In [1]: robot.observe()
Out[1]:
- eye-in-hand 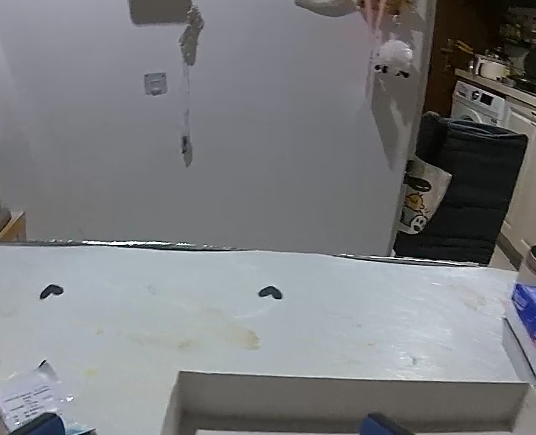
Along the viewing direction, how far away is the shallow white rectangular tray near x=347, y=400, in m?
0.340 metres.
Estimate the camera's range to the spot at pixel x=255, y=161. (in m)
1.181 metres.
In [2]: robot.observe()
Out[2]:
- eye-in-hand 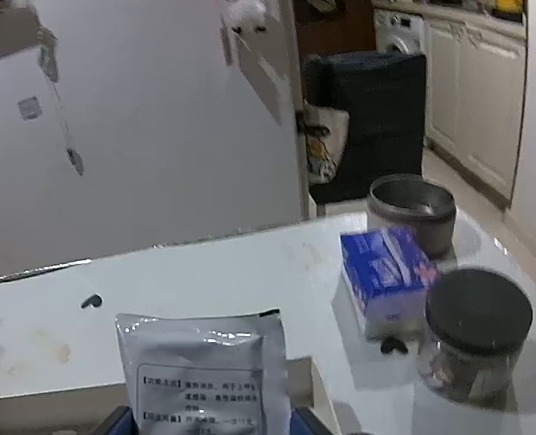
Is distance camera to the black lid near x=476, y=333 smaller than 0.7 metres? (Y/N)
Y.
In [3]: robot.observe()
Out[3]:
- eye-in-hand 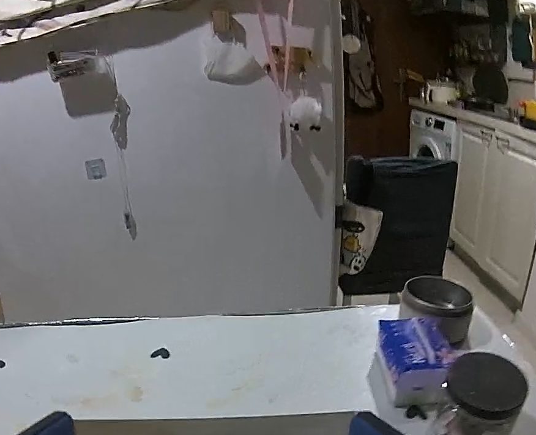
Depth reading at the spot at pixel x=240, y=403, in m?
0.510 metres.
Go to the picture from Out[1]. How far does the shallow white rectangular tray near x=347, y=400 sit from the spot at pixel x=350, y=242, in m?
0.972 metres.
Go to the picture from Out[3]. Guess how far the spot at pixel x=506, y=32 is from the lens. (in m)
2.481 metres.
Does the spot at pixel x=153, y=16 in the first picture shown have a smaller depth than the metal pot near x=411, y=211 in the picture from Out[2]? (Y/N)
N.
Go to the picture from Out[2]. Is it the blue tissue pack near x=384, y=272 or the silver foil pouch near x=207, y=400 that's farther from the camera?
The blue tissue pack.
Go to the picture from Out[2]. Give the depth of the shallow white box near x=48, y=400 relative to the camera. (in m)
0.336 metres.
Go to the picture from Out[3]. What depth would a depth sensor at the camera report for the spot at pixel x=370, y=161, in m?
1.354 metres.
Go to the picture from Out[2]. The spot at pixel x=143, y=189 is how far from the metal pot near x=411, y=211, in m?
0.855 metres.
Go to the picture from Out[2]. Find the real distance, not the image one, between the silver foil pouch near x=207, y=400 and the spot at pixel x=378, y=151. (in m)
1.259 metres.
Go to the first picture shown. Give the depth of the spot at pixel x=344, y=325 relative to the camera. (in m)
0.479 metres.
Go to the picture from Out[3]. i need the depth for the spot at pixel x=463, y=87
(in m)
2.838 metres.
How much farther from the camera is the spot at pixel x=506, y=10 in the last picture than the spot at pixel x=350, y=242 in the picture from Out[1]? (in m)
1.136 metres.
